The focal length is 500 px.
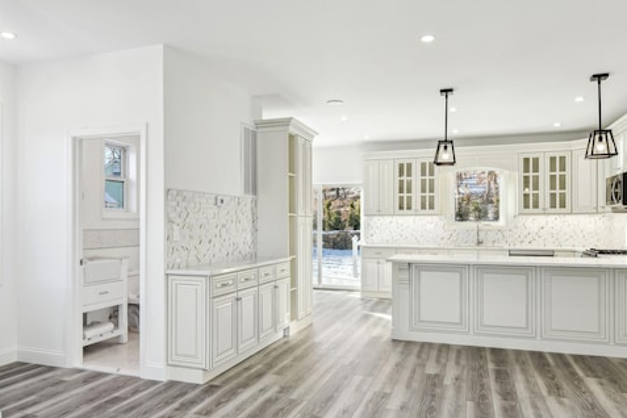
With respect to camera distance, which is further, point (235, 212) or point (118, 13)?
point (235, 212)

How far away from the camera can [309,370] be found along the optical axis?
4.43 meters

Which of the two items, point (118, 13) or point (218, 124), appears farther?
point (218, 124)

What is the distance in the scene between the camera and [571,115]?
7.17 m

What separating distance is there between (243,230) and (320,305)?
108 inches

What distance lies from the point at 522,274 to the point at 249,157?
3235 millimetres

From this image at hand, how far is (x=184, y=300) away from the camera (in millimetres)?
4103

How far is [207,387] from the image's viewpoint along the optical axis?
394 cm

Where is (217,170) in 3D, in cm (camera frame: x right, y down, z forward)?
(-98, -39, 506)

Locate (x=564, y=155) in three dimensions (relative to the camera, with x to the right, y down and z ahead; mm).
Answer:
(4018, -845, 8243)

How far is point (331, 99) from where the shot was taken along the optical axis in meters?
6.10

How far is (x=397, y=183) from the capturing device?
9.03 meters

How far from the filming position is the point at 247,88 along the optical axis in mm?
5598

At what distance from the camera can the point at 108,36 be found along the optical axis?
3.97 meters

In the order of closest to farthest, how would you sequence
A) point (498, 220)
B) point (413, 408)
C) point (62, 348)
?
1. point (413, 408)
2. point (62, 348)
3. point (498, 220)

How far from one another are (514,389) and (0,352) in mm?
4479

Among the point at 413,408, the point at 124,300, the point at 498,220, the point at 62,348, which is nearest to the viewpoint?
the point at 413,408

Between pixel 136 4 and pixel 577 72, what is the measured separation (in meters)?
4.21

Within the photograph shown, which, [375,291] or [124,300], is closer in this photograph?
[124,300]

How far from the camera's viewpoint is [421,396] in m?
3.78

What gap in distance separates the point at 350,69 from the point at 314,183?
5.03m

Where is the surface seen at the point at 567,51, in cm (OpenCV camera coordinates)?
(221, -137, 452)

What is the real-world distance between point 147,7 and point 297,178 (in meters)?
3.01
